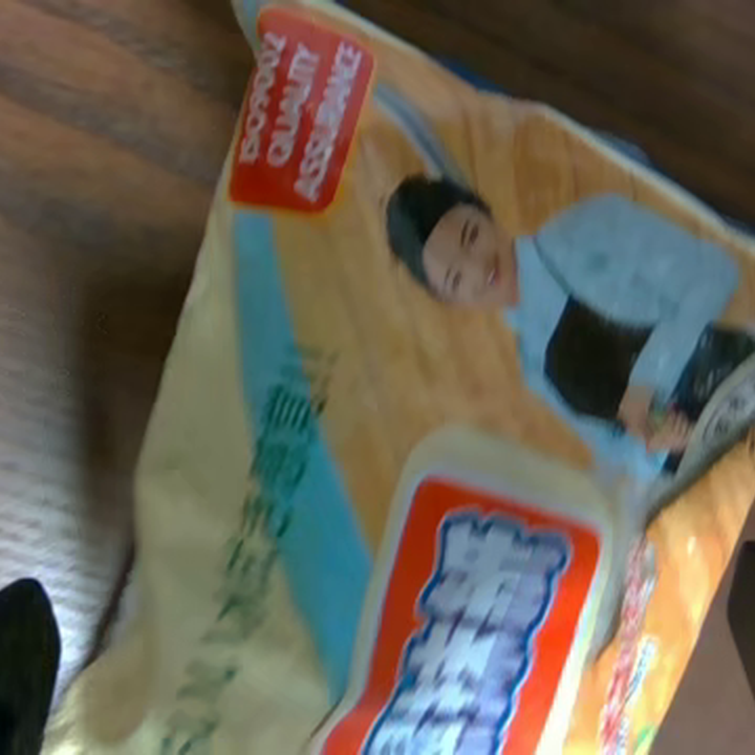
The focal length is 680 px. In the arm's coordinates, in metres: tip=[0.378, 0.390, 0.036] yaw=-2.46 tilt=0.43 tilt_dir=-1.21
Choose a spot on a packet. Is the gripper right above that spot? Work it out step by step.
Packet: pixel (483, 422)
Spot straight below the gripper: (369, 624)
Offset right in the picture: about 0.017 m
Offset up in the picture: about 0.029 m
Picture right, in the arm's axes = (cos(yaw), sin(yaw)) = (cos(-2.46), sin(-2.46)) = (-0.777, -0.630)
Picture up, in the arm's axes = (-sin(yaw), cos(yaw)) = (0.630, -0.777)
Move = offset right * picture right + offset up * picture up = 0.017 * (-0.777, -0.630) + 0.029 * (0.630, -0.777) = (0.005, -0.033) m
Goal = tip + move = (0.378, 0.390) + (0.005, -0.033) = (0.383, 0.357) m
Distance to move = sqrt(0.005^2 + (-0.033)^2) = 0.033 m
Lined up (within 0.02 m)? 0.033 >= 0.02, so no
